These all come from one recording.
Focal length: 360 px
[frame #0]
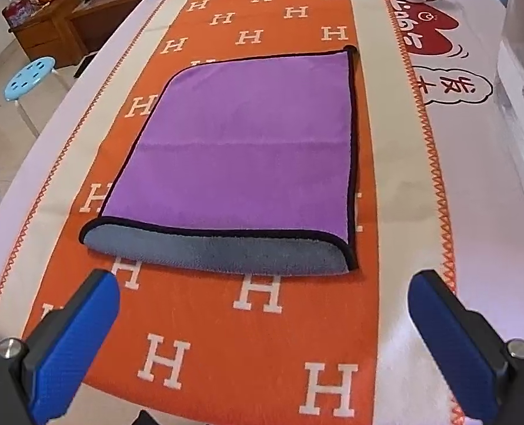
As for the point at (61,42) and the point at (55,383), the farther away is the point at (61,42).
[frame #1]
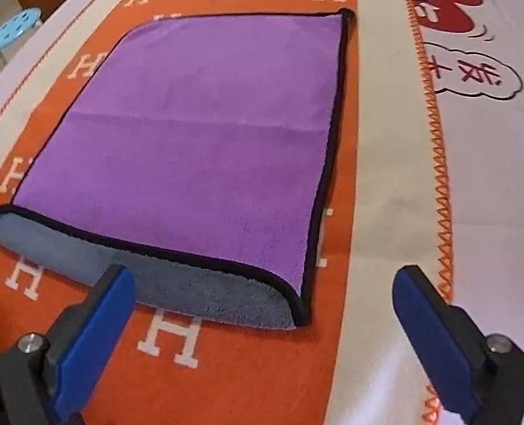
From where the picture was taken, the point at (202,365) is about 21.8 cm away.
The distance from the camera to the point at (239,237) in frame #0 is 34.2 cm.
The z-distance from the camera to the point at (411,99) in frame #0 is 42.3 cm.
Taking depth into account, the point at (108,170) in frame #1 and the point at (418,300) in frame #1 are 28.2 cm apart.
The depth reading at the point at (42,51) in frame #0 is 218.0 cm.
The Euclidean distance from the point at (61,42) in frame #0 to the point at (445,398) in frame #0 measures 282.5 cm.
